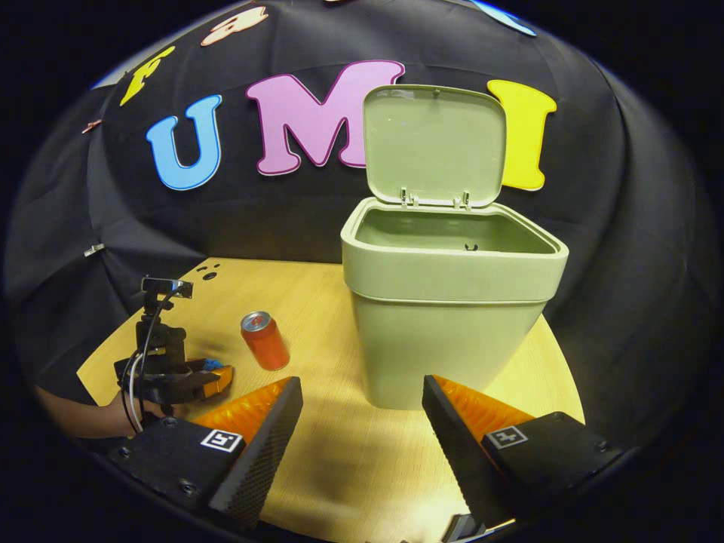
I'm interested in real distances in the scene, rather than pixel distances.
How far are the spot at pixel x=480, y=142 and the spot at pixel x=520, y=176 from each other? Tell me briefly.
~25.1 centimeters
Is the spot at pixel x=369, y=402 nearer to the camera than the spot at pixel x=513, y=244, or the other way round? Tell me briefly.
The spot at pixel x=513, y=244, it seems.
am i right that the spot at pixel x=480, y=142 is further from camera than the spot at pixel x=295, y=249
No
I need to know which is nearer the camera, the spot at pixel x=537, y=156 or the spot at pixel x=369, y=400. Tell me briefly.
Looks like the spot at pixel x=369, y=400.
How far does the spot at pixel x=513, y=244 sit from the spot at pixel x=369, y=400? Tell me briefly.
Roughly 29.9 centimeters in a straight line.
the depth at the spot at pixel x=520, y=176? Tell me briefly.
40.4 centimeters or so.
